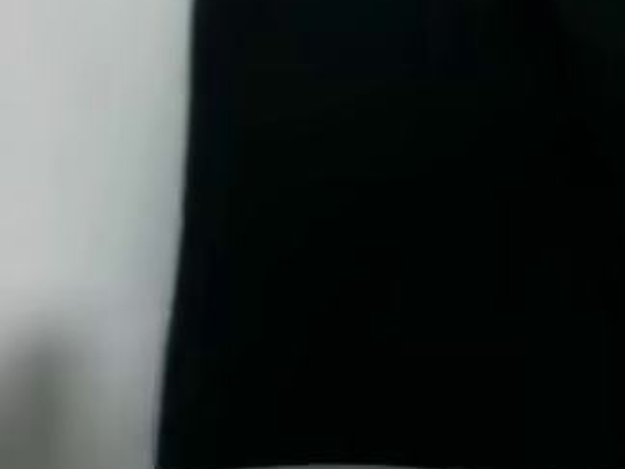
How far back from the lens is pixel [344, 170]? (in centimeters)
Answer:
18.3
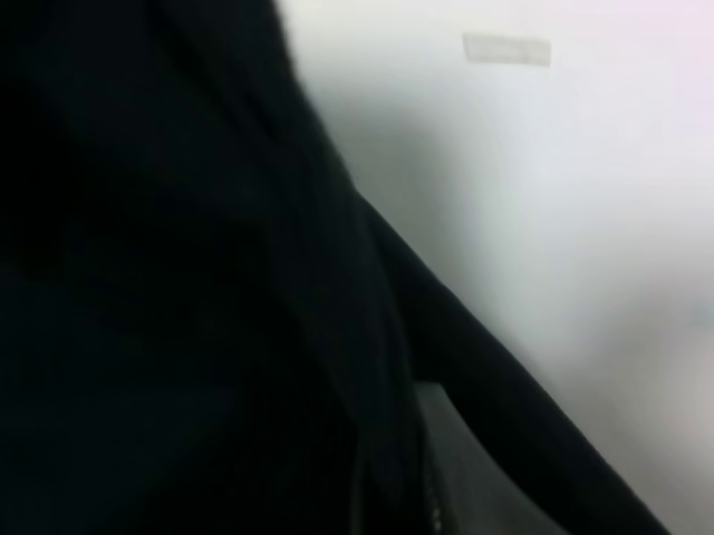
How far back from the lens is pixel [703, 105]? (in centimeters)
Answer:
23.7
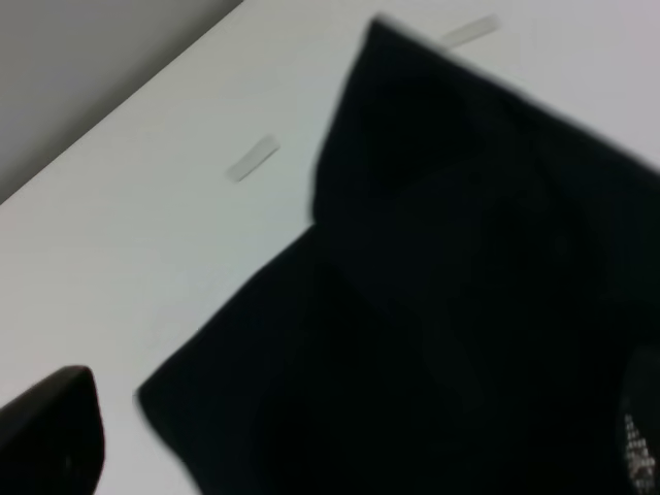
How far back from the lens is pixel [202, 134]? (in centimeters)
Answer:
35.9
